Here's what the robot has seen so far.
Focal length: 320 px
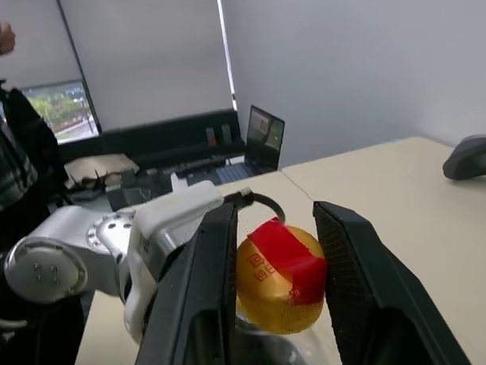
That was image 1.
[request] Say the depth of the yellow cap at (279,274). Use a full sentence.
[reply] From where the picture was taken, the yellow cap at (279,274) is about 8.2 cm away.
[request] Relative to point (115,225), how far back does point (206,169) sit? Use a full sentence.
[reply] The distance from the camera to point (206,169) exceeds that to point (115,225) by 88.2 cm.
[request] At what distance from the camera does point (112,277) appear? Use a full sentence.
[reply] From the viewpoint of this photo, point (112,277) is 23.2 cm away.
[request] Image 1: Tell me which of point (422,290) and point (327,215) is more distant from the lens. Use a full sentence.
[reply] Given point (422,290) and point (327,215), the farther one from the lens is point (327,215).
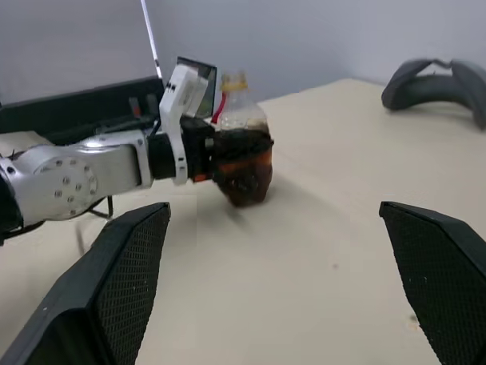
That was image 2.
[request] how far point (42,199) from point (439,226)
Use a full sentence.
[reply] As the crow flies, point (42,199) to point (439,226) is 27.5 cm.
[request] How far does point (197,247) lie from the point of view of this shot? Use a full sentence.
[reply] The camera sees point (197,247) at a depth of 32.9 cm.
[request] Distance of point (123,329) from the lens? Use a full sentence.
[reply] The camera sees point (123,329) at a depth of 6.6 cm.
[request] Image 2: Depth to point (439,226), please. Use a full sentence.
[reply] The z-distance from the camera to point (439,226) is 7.4 cm.
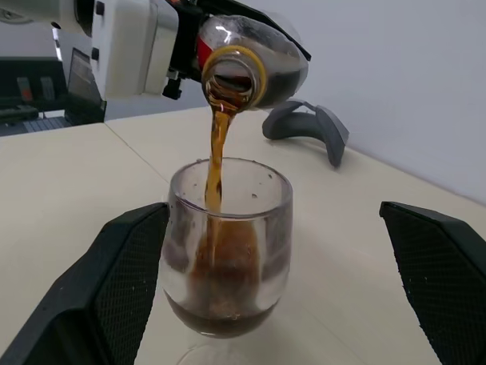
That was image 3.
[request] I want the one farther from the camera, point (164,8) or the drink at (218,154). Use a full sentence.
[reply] Of the two, point (164,8) and the drink at (218,154), the farther is the drink at (218,154).
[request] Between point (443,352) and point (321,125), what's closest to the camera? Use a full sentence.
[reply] Looking at point (443,352) and point (321,125), the camera sits closer to point (443,352).
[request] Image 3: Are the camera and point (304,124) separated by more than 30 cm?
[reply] Yes
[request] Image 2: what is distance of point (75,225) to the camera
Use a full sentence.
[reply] The distance between the lens and point (75,225) is 38.4 cm.
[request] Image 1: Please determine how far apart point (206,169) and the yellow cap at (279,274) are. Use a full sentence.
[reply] The distance of point (206,169) from the yellow cap at (279,274) is about 105.6 cm.
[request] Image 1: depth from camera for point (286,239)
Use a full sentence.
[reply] The camera sees point (286,239) at a depth of 9.0 cm.
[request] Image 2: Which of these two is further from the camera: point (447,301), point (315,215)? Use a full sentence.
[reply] Of point (447,301) and point (315,215), the one sitting further away is point (315,215).
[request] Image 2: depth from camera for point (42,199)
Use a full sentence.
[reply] The distance between the lens and point (42,199) is 25.3 cm.
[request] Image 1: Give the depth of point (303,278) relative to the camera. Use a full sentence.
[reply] Along the camera's viewing axis, point (303,278) is 8.1 cm out.
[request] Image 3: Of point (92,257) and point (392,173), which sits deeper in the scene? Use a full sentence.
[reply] Between point (92,257) and point (392,173), the more distant from the lens is point (392,173).
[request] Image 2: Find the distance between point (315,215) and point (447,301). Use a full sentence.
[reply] Going straight from point (315,215) to point (447,301) covers 28.6 cm.
